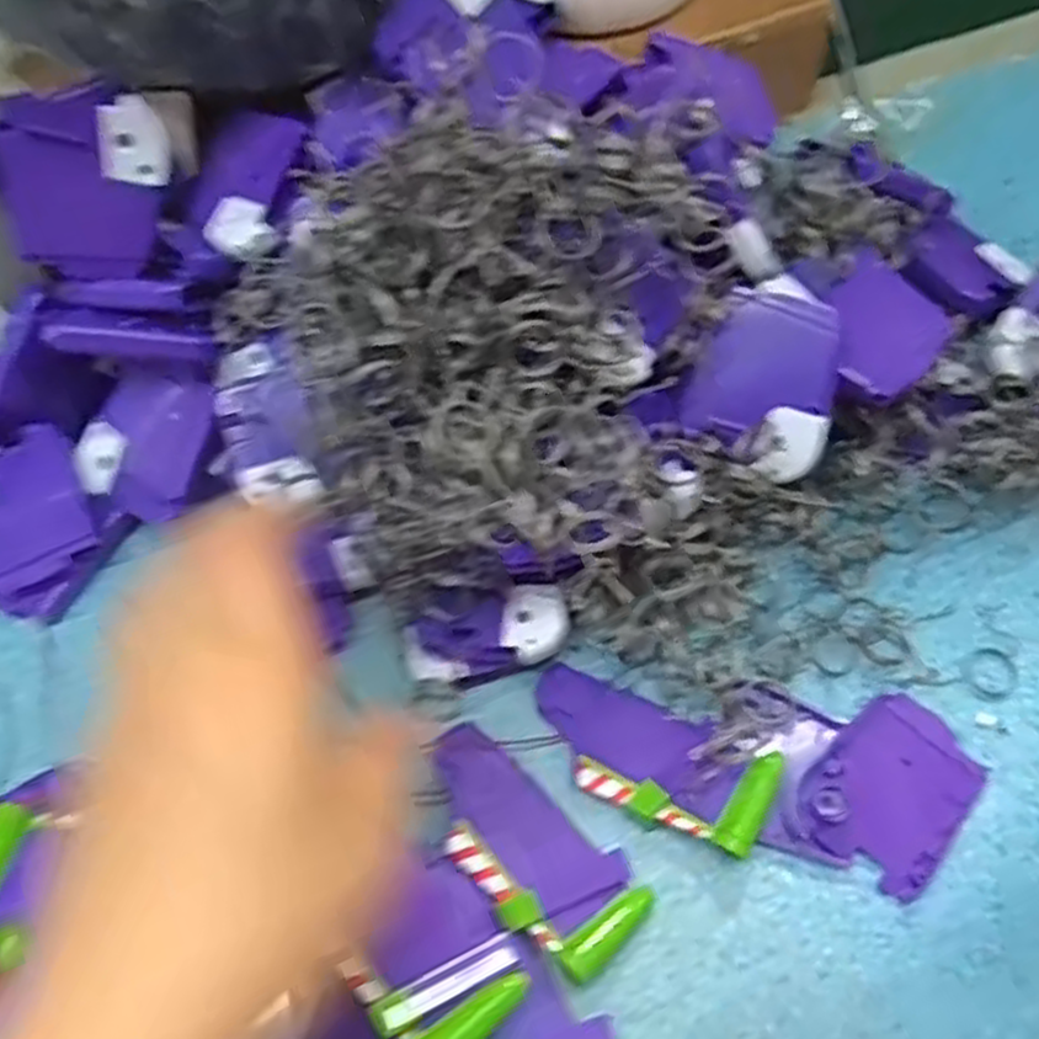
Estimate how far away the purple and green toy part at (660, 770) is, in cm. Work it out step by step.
Endpoints: (535, 699), (777, 796)
Real size ~ 9.1 cm
Size in the image = sqrt((777 - 535)**2 + (796 - 699)**2) = 261 px
Focal length ~ 940 px
Depth = focal length * real size / size in the image = 940 * 9.1 / 261 = 32.8 cm
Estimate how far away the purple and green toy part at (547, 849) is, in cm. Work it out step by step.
Endpoints: (435, 749), (640, 926)
Real size ~ 9.0 cm
Size in the image = sqrt((640 - 435)**2 + (926 - 749)**2) = 271 px
Depth = focal length * real size / size in the image = 940 * 9.0 / 271 = 31.2 cm
